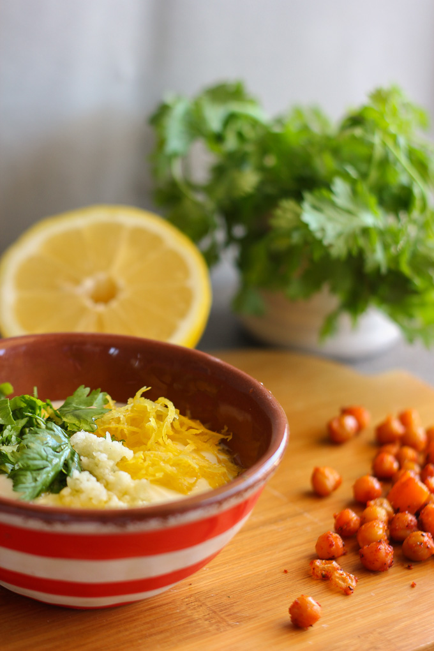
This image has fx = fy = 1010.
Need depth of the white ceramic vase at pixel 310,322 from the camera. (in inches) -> Close to 21.0 inches.
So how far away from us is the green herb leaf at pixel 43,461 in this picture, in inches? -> That's 12.1 inches.
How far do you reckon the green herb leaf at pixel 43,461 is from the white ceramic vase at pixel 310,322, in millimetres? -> The distance is about 252 millimetres.
